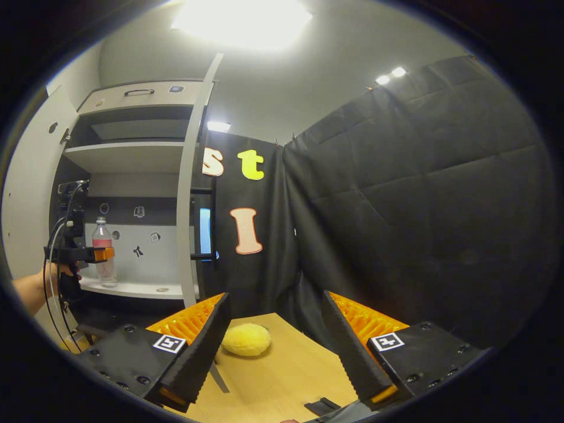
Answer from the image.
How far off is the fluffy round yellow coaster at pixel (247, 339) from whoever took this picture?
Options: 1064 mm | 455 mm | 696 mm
455 mm
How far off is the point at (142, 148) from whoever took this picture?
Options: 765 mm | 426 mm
426 mm
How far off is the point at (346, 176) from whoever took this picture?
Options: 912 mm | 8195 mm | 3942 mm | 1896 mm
912 mm
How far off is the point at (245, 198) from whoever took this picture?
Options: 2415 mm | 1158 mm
1158 mm
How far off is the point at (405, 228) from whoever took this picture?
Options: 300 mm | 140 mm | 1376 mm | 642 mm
642 mm
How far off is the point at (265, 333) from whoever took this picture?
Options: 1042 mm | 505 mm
505 mm
